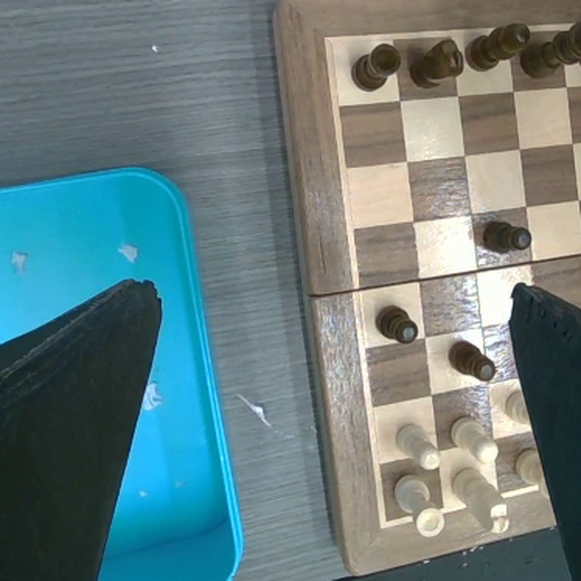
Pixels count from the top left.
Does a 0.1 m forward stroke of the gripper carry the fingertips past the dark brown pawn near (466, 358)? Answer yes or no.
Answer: Yes
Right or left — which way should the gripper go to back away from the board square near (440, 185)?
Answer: left
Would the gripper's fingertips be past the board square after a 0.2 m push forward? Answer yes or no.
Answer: Yes
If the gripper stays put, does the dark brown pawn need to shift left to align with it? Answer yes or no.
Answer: Yes
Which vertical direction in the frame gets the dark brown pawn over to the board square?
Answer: up
